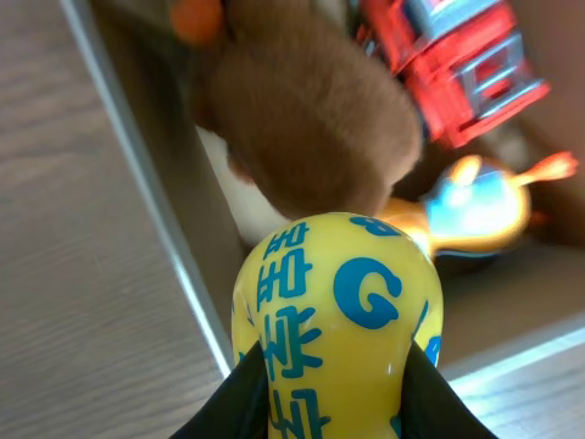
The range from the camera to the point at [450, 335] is 17.8 cm.
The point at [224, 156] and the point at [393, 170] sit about 10.8 cm from each other.
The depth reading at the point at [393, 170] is 15.9 cm.
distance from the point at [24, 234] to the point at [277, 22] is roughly 19.4 cm
